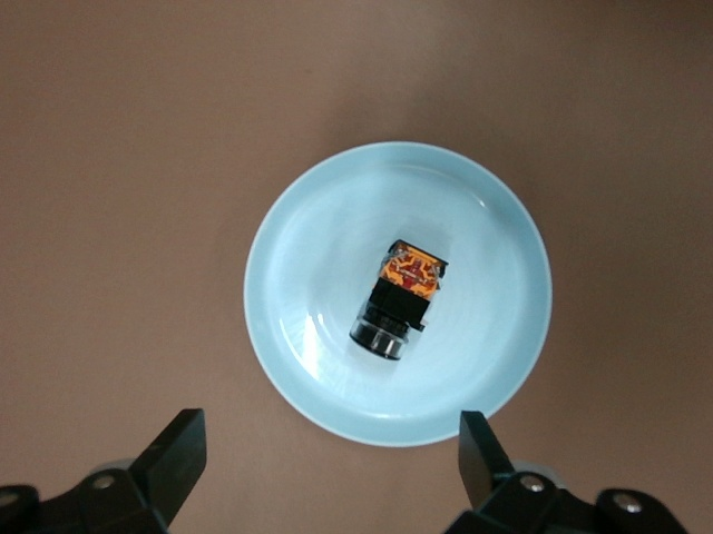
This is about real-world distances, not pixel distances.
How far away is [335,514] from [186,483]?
191 millimetres

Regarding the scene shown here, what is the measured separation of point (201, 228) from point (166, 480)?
0.19m

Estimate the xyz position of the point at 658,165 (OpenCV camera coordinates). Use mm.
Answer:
(188, -67, 269)

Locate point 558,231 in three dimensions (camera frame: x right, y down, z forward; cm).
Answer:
(12.7, -2.5, 27.5)

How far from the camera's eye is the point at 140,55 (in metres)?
0.27

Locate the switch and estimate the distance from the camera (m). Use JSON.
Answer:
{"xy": [401, 297], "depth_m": 0.247}

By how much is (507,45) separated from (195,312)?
0.862 feet

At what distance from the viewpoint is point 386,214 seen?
0.890 feet

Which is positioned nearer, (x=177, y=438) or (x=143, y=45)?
(x=177, y=438)

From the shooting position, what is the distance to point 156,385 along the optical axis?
0.29 metres

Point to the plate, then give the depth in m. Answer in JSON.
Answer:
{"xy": [323, 334], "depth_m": 0.278}

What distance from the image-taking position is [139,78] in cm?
27.5

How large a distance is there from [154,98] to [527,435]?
0.33m

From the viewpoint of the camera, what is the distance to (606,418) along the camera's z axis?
28.2 centimetres

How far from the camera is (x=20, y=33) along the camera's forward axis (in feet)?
0.90

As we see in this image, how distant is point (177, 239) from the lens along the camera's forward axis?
0.28m

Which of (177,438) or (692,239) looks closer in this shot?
(177,438)

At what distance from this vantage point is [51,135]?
279 millimetres
